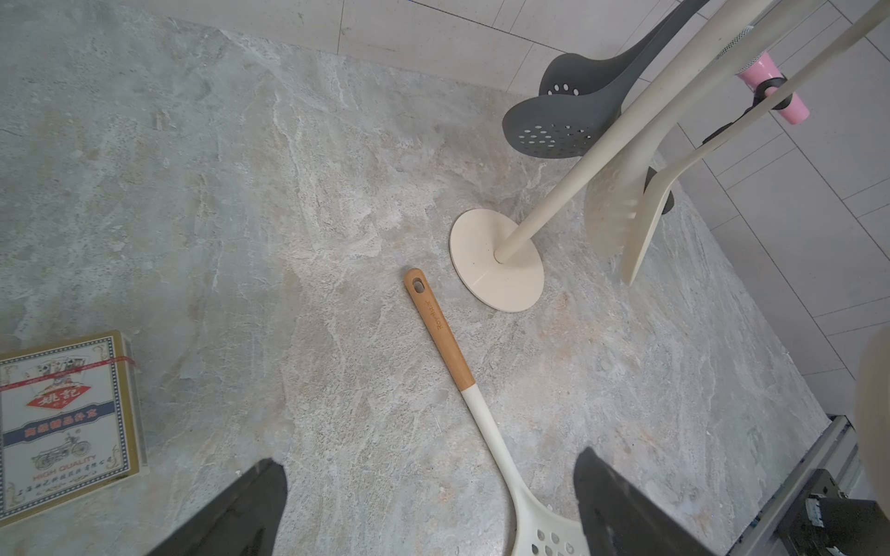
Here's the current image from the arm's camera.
With respect to the gripper, is the wood-handled cream slotted spoon seen at (445,337) located on the left or on the right?
Right
With respect to the gripper, is the card box seen at (67,419) located on the left or on the right?
Left
how far is the card box seen at (67,419) in front of gripper along the direction its pointing
Say it as you would aloud.
Sixty-eight millimetres
